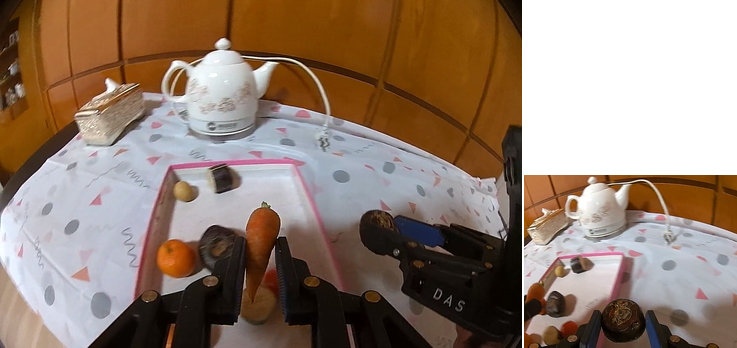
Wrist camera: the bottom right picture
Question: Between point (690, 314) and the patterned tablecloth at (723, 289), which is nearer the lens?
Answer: Point (690, 314)

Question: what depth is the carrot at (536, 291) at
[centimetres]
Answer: 12.4 cm

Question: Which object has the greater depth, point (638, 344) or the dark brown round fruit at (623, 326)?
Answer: Point (638, 344)

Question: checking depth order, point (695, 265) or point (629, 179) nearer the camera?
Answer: Point (695, 265)

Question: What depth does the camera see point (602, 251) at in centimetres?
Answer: 33.2 cm

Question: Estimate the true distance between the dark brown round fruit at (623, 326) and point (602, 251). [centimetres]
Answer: 25.4 cm

